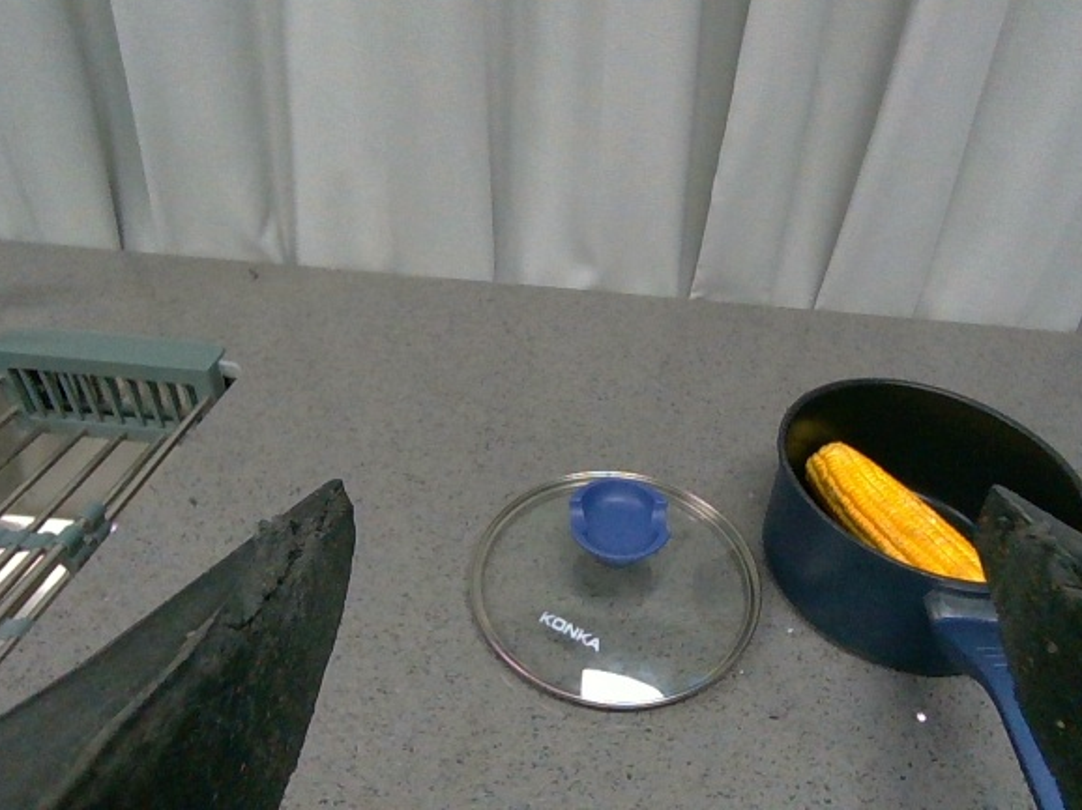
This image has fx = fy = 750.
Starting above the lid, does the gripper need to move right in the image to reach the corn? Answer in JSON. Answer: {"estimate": "yes"}
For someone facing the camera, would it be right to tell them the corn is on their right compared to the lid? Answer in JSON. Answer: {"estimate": "no"}
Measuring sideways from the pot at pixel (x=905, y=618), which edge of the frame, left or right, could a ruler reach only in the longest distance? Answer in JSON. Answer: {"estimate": "left"}
